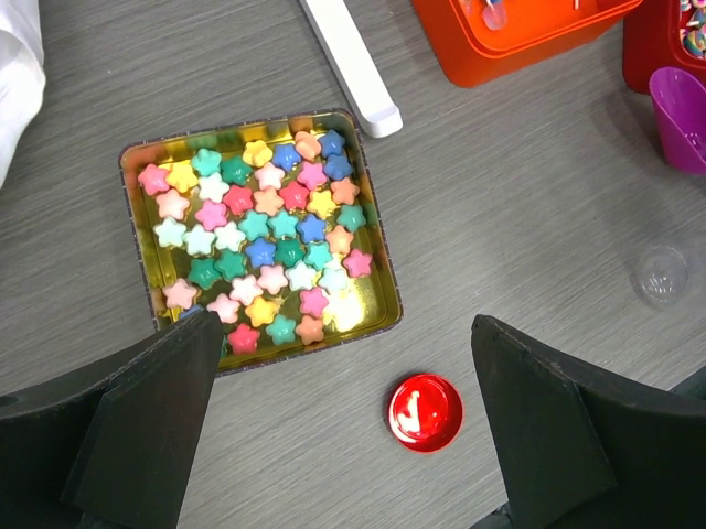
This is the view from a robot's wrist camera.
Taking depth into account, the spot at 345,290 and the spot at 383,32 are 23.7cm apart.
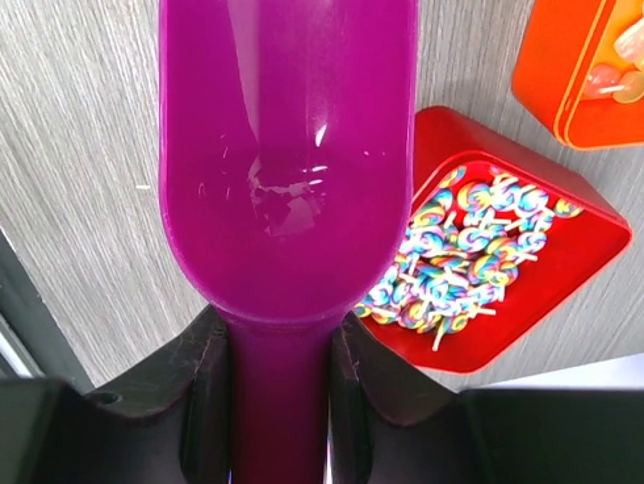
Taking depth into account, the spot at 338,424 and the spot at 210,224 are 5.7cm apart.
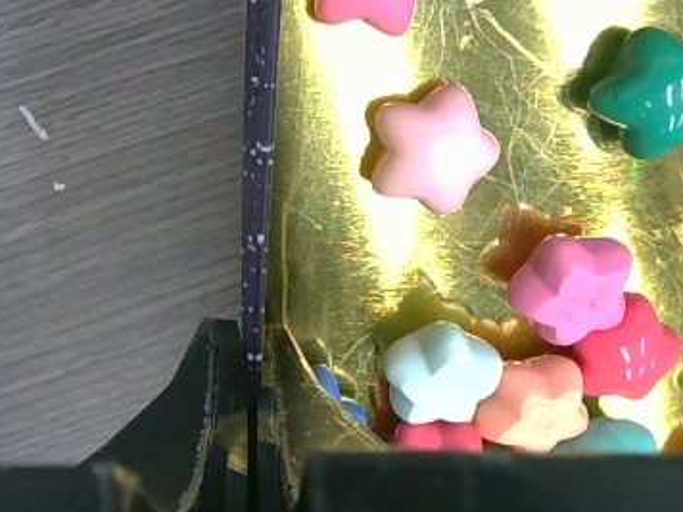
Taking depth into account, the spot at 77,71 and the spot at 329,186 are 8.2cm apart.
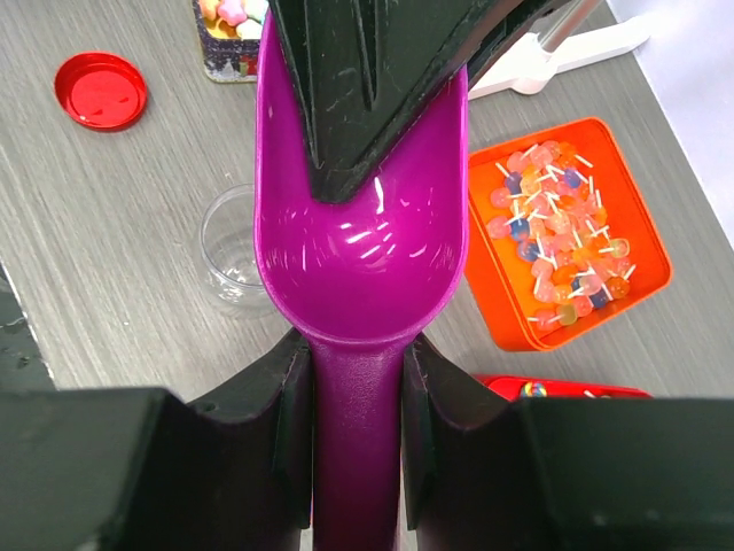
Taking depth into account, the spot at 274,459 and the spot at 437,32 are 10.3cm apart.
